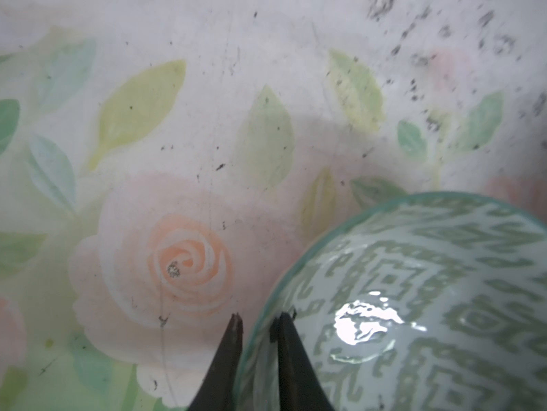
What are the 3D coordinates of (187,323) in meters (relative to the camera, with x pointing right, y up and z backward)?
(-0.044, -0.055, -0.116)

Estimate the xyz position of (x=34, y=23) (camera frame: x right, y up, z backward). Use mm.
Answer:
(-114, 81, -101)

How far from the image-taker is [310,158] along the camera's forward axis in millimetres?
119

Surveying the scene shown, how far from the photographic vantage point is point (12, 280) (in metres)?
0.105

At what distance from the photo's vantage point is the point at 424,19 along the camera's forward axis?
12.2 centimetres

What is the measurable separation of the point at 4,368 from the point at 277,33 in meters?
0.204

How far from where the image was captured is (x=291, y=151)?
0.118 m

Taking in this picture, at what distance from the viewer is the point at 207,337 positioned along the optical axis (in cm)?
11.7

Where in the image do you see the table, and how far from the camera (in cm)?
(153,124), 10.9 cm

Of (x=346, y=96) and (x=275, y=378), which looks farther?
(x=346, y=96)

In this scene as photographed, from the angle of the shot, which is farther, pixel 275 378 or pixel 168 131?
pixel 168 131

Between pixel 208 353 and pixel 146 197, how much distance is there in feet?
0.263

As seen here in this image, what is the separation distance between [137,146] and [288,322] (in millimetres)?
101

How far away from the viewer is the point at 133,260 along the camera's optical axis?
11.1 cm

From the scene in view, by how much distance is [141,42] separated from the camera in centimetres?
10.7

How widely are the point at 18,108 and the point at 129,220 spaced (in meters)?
0.072

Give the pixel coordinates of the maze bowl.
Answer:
[439, 302]

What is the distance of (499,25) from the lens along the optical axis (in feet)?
0.418
